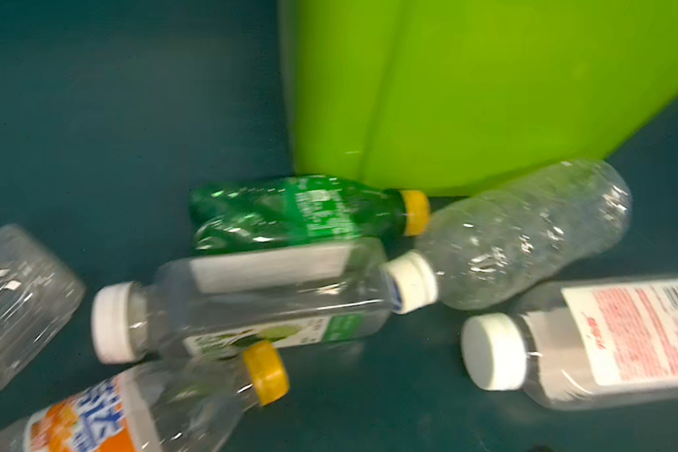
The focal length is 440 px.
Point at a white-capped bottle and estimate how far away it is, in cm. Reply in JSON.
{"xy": [593, 343], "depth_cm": 23.6}
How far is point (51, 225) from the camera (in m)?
0.302
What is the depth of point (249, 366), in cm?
22.7
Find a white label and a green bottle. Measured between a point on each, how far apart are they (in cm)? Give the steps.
White label: pixel (659, 330), depth ≈ 24.1 cm
Green bottle: pixel (289, 211), depth ≈ 26.7 cm
Offset across the image ≈ 21.0 cm
Depth offset = 26.7 - 24.1 = 2.6 cm
Distance = √(offset across the image² + depth offset²) = √(21.0² + 2.6²) = 21.2 cm
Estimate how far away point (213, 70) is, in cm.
37.6
